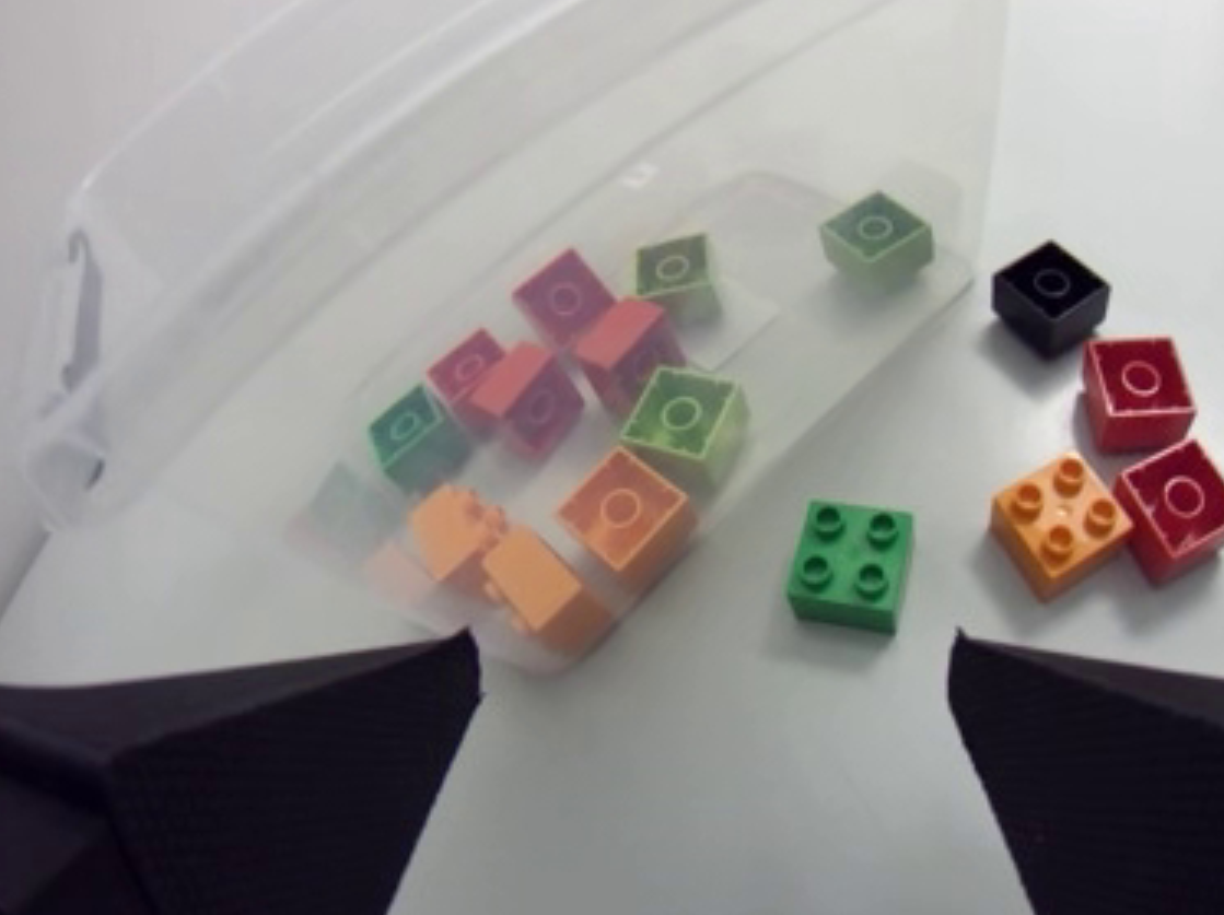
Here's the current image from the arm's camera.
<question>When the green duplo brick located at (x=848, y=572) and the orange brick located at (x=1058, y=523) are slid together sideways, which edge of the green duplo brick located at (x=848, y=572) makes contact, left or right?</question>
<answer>right</answer>
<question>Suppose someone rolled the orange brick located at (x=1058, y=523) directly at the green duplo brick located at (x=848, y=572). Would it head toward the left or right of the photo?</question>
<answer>left</answer>
